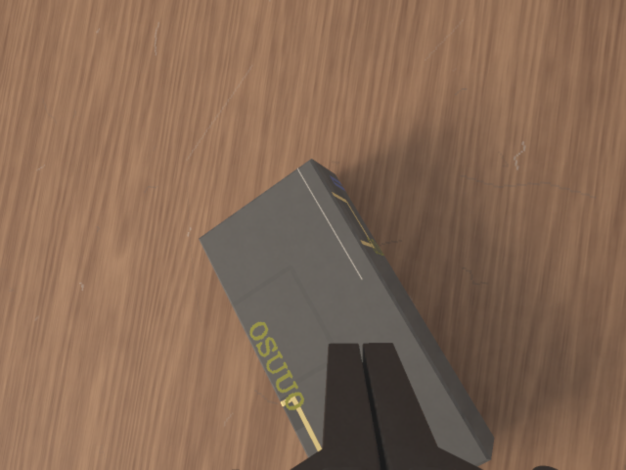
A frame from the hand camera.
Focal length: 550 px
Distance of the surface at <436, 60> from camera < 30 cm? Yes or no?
Yes

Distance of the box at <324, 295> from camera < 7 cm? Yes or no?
No

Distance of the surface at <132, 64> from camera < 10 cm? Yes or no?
No

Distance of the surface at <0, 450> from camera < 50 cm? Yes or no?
Yes

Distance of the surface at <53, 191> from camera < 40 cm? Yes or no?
Yes

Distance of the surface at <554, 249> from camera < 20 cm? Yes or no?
Yes

